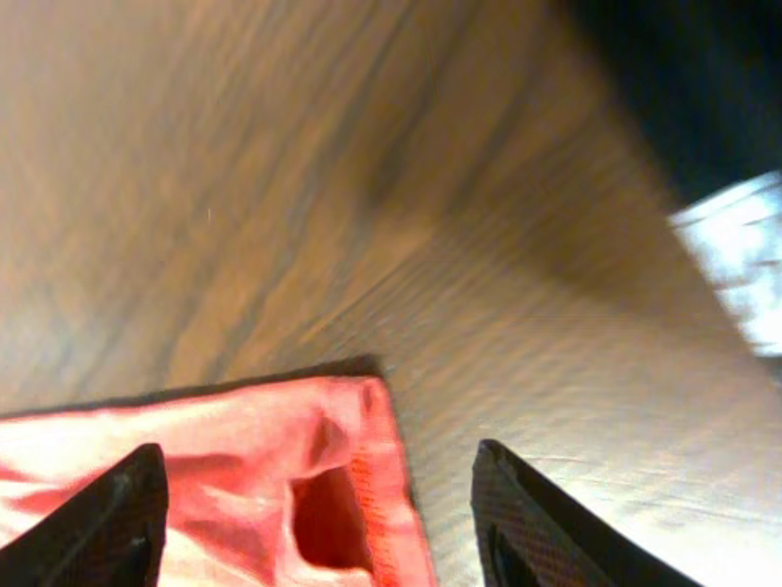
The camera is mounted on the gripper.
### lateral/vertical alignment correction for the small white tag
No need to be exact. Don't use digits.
right by ten centimetres, then up by four centimetres

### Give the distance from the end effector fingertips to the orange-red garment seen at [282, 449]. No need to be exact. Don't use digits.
ten centimetres

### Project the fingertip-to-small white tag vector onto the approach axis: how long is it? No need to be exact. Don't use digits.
four centimetres

